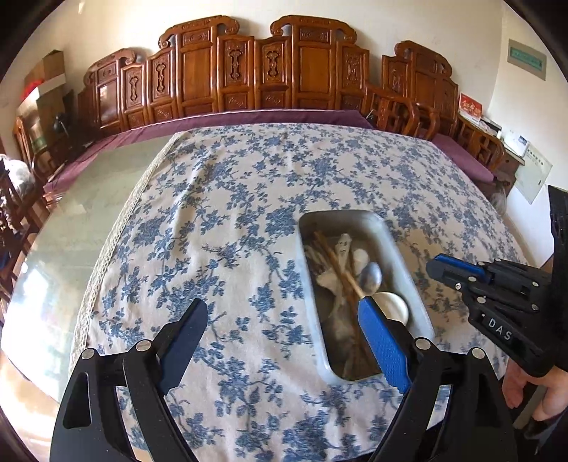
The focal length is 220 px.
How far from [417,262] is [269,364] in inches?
10.47

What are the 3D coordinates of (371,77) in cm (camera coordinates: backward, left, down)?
(-103.3, -56.8, -106.1)

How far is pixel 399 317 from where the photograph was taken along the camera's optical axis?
215 mm

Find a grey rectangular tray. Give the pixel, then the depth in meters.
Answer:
(378, 244), 0.294 meters

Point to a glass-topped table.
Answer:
(71, 220)

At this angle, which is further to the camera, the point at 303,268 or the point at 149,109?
the point at 149,109

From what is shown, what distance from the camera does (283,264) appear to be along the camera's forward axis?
0.295 metres

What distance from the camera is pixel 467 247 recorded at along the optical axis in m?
0.325

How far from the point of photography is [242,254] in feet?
0.998

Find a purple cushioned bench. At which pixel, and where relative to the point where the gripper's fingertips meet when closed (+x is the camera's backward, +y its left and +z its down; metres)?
[248, 118], offset (-0.864, 0.183, -0.671)

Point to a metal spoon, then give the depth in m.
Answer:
(370,275), 0.248 m

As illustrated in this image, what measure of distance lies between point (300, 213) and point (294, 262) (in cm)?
10.2

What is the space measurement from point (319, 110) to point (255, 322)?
4.112 feet

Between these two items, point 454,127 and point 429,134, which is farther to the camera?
point 454,127

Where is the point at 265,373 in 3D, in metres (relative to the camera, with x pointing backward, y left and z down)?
(-0.202, 0.019, 0.140)

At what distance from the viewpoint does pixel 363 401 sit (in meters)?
0.179

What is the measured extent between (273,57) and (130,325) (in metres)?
1.392

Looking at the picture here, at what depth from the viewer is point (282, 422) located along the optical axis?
6.55 inches

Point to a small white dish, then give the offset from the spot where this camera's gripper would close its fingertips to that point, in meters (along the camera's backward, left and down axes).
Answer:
(392, 307), offset (-0.096, -0.128, 0.042)

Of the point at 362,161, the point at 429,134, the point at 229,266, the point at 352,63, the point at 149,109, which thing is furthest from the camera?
the point at 149,109

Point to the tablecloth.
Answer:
(227, 220)

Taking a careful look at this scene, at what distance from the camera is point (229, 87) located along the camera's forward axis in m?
1.030

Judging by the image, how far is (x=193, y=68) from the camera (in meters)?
0.920
